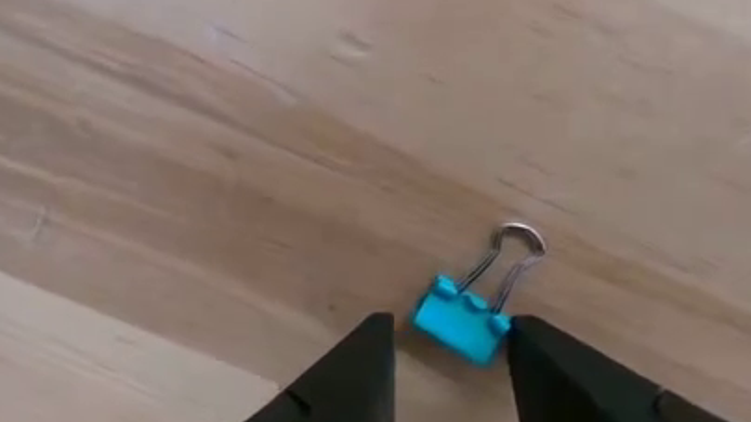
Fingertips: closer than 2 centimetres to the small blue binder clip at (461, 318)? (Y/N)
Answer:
Y.
